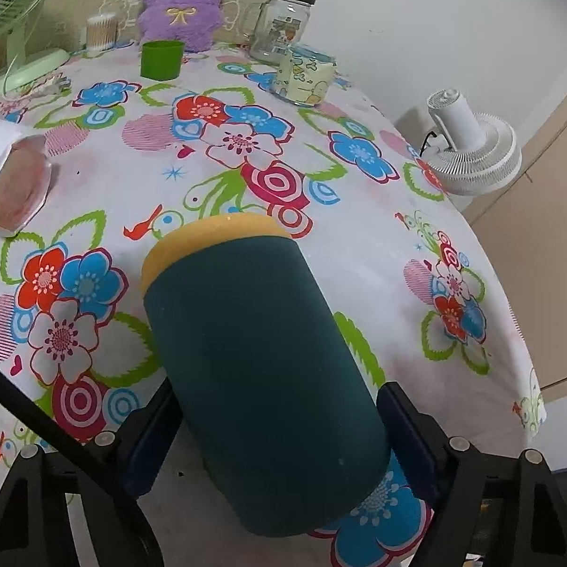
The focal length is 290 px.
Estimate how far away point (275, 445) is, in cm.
7.3
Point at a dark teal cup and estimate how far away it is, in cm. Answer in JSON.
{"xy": [281, 416], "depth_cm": 7.6}
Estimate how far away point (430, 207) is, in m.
0.258
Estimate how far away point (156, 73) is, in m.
0.232
